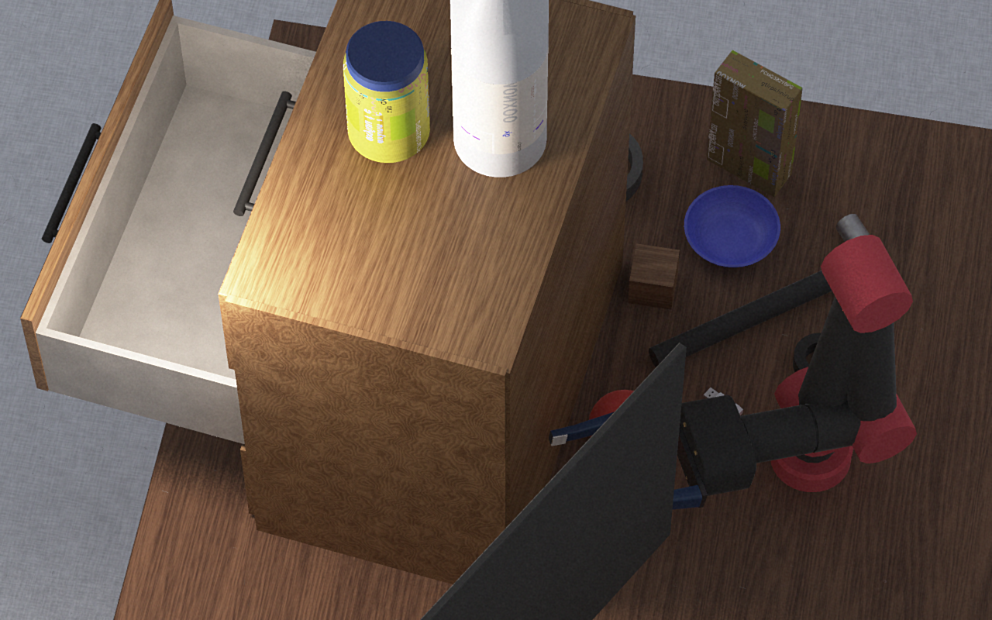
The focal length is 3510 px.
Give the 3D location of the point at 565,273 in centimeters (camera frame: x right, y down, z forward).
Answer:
(6.7, -3.5, 337.7)

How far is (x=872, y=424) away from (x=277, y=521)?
24.25 inches

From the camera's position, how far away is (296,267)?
10.661ft

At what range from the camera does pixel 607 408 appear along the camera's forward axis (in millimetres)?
3628

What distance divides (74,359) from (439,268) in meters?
0.427

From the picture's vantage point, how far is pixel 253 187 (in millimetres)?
3386

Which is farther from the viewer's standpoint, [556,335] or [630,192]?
[630,192]

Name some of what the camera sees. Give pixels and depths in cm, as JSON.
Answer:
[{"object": "bowl", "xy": [731, 226], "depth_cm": 381.3}, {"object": "jar", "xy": [387, 91], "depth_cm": 320.6}]

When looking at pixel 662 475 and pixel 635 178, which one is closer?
pixel 662 475

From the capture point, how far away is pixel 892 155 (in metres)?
3.864

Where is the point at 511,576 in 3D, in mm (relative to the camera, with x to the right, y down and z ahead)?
(13, 237, 3124)

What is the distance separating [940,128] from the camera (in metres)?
3.882

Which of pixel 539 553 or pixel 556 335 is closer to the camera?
pixel 539 553

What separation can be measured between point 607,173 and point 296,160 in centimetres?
35.0

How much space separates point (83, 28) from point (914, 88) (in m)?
1.127

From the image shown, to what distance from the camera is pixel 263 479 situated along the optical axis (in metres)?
3.526

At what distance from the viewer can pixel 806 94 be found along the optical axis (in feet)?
15.443

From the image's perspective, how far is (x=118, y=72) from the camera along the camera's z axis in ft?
15.516
